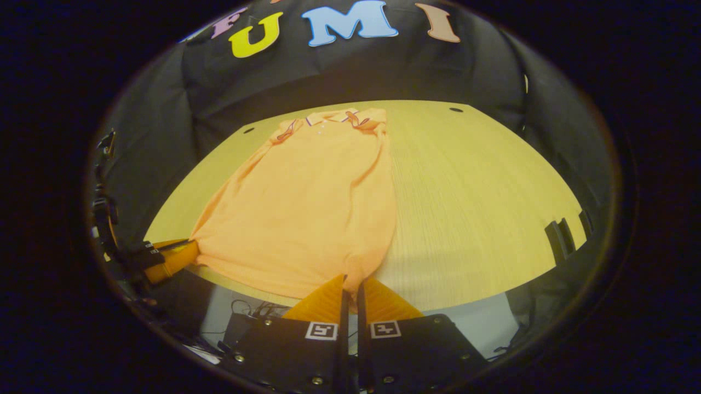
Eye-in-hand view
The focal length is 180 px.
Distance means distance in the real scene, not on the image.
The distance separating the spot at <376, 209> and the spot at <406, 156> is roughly 14 cm.
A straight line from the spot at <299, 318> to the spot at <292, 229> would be 14 cm long.
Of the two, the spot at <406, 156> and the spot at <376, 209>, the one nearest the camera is the spot at <376, 209>.
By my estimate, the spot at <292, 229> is 20 cm from the camera.
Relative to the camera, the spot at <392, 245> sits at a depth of 17 cm.
